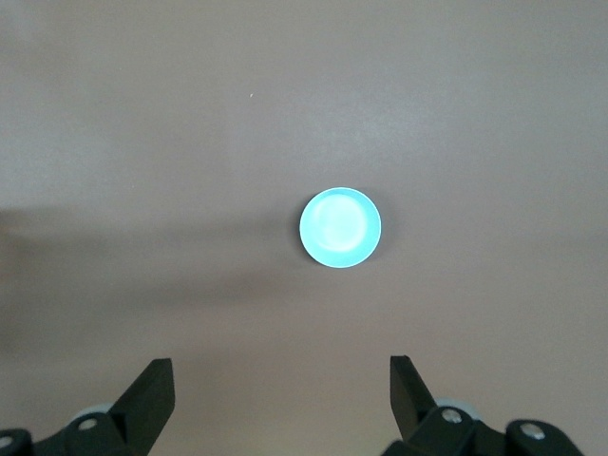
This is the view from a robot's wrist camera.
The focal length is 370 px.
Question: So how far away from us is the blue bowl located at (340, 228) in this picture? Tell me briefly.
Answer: The blue bowl located at (340, 228) lies at roughly 57.5 cm from the camera.

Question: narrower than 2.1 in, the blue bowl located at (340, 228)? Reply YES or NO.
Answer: NO

